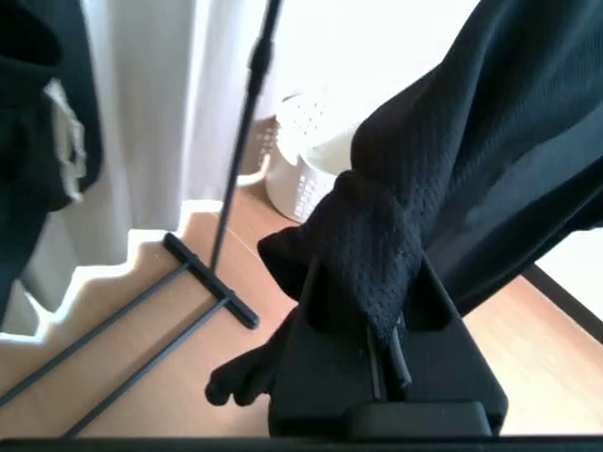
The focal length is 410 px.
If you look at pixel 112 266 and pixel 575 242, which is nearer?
pixel 112 266

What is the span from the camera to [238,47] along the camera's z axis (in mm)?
921

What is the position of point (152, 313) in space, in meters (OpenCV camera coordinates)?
(-0.413, 0.244, 1.180)

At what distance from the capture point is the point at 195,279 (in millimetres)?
1266

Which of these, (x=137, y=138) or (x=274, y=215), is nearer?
(x=137, y=138)

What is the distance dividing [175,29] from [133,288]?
2.446 feet

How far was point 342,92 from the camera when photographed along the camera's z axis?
1543 millimetres

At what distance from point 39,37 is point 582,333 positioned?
6.235 ft

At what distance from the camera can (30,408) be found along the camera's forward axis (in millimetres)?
987

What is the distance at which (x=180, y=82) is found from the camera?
0.835 meters

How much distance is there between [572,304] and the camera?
1560 mm

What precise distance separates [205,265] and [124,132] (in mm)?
485

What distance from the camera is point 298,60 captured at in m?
1.173

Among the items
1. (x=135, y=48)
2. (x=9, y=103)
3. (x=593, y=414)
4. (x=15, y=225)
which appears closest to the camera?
(x=9, y=103)

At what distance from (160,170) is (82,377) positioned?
547 mm

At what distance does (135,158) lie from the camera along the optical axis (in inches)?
39.43

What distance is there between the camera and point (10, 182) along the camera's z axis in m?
0.359

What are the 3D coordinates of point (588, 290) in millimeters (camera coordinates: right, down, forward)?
(1115, 251, 1504)

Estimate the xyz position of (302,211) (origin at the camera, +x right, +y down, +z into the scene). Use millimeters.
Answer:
(5, -50, 1405)

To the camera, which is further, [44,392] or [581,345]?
[581,345]

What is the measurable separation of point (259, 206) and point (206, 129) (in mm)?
422

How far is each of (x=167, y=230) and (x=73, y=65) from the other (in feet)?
2.597

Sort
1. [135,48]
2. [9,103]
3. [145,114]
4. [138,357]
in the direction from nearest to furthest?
[9,103]
[135,48]
[145,114]
[138,357]
